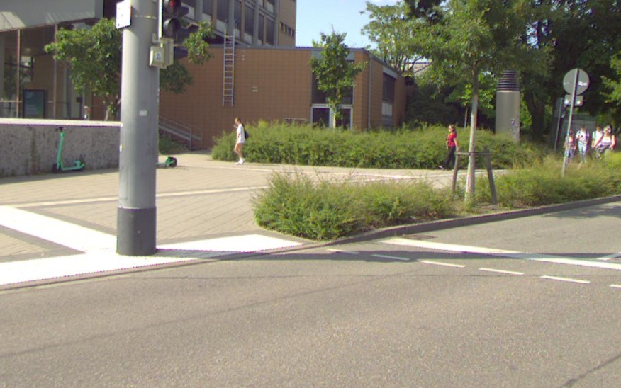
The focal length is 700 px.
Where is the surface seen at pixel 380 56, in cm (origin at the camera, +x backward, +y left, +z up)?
(-3803, -371, 712)

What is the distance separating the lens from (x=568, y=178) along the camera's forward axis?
16836 mm

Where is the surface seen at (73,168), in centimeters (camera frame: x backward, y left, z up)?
(-1805, 625, 63)

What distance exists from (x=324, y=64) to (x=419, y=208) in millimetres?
16401

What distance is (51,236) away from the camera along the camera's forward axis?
9.19m

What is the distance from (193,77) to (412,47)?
72.2 feet

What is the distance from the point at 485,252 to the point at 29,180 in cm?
1041

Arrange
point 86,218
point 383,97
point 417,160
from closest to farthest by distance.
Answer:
point 86,218 → point 417,160 → point 383,97

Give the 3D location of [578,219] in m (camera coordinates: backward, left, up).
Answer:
(-13.49, -4.85, -0.43)

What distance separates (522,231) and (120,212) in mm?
6493

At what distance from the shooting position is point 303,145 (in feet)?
87.2

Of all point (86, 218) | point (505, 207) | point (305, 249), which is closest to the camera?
point (305, 249)

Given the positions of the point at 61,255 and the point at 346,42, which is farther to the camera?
the point at 346,42

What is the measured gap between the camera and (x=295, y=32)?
7204 cm

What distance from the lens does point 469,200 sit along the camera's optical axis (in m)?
13.7

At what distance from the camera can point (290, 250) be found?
30.6 ft

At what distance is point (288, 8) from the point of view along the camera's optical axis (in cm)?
6835

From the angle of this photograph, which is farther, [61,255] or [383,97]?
[383,97]

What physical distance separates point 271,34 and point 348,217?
182 feet

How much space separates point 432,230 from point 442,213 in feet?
3.88

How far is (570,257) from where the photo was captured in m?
9.26

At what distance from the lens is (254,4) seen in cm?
5740

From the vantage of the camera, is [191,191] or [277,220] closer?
[277,220]
